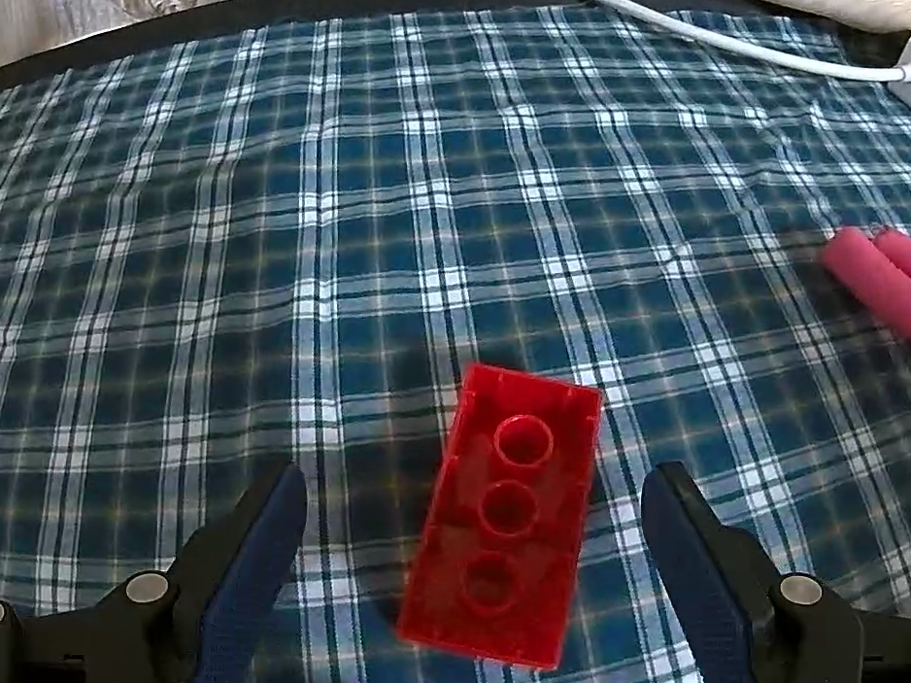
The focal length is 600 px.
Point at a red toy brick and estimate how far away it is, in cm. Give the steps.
Location: (505, 527)
Edges: (429, 500), (584, 533)
Span in pixels = √((584 − 429)² + (533 − 500)²) = 158 px
Actual span ≈ 3.3 cm
Distance = focal length × actual span / span in pixels = 600 × 3.3 / 158 = 12.5 cm
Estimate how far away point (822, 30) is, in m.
0.304
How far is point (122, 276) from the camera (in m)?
0.175
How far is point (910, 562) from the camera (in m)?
0.126
